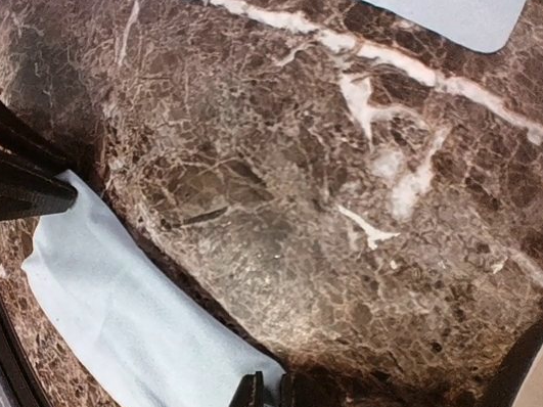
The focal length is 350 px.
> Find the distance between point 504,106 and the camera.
7.8 cm
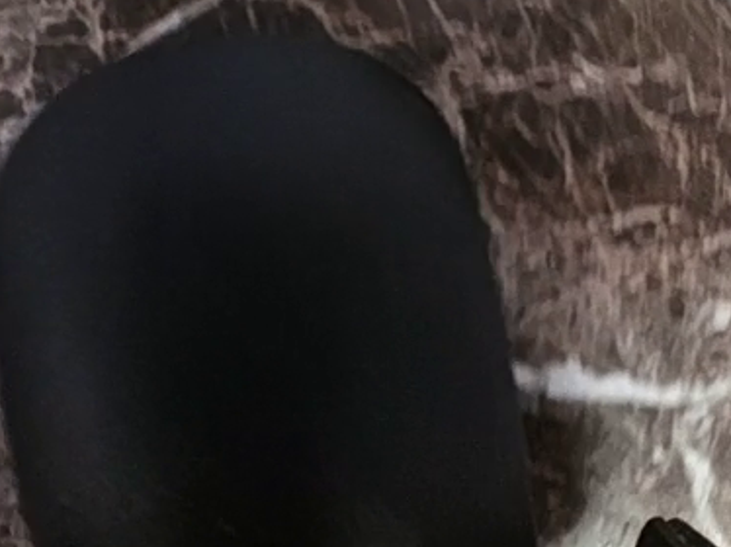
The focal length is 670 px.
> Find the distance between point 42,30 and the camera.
9.6 cm
